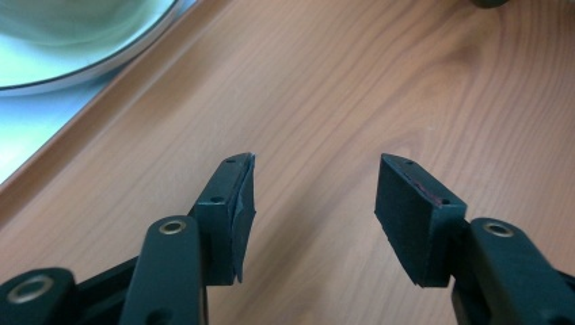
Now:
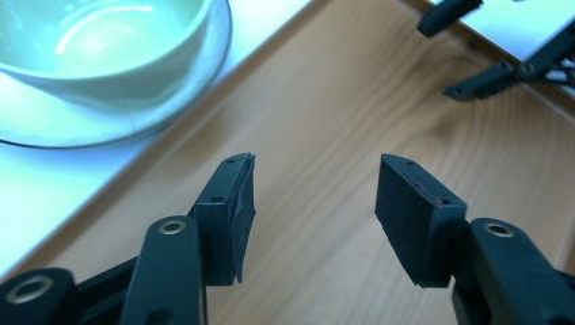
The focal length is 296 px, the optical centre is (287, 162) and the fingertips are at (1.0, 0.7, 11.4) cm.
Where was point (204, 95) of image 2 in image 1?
[170, 26]
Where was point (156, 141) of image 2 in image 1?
[115, 82]
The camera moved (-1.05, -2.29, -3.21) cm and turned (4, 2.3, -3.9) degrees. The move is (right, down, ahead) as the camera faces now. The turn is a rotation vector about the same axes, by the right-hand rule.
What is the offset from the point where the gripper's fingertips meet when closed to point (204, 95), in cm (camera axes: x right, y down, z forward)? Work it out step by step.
In image 1: (170, 26)
Lens distortion: small
With the camera's turn undone = (170, 26) rotated by (-4, -2.3, 3.9) degrees = (169, 41)
Disparity in y = 41 - 95 = -54 px
Pixels from centre = 41 - 162 = -121 px
Depth = (focal length × move down - pixels from centre × move ahead) / disparity = (296 × (-2.29) - (-121) × (-3.21)) / (-54) = (-677.84 - 388.41) / (-54) = -1066.25 / (-54) = 19.7 cm
Right of the camera = (x - centre x) × depth / focal length = (204 - 287) × 19.7 / 296 = -5.5 cm
Down from the camera = (y - centre y) × depth / focal length = (95 - 162) × 19.7 / 296 = -4.5 cm
Offset = (right, down, depth) - fingertips = (-5.5, -4.5, 19.7) - (1.0, 0.7, 11.4) = (-6.5, -5.2, 8.3) cm
Would the fingertips close on that exact spot? no
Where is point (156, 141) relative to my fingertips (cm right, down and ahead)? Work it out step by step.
In image 1: (115, 82)
Lens distortion: small
With the camera's turn undone = (115, 82) rotated by (-4, -2.3, 3.9) degrees = (107, 90)
Disparity in y = 90 - 141 = -51 px
Pixels from centre = 90 - 162 = -72 px
Depth = (focal length × move down - pixels from centre × move ahead) / disparity = (296 × (-2.29) - (-72) × (-3.21)) / (-51) = (-677.84 - 231.12) / (-51) = -908.96 / (-51) = 17.8 cm
Right of the camera = (x - centre x) × depth / focal length = (156 - 287) × 17.8 / 296 = -7.9 cm
Down from the camera = (y - centre y) × depth / focal length = (141 - 162) × 17.8 / 296 = -1.3 cm
Offset = (right, down, depth) - fingertips = (-7.9, -1.3, 17.8) - (1.0, 0.7, 11.4) = (-8.9, -2.0, 6.4) cm
Would the fingertips close on that exact spot? no
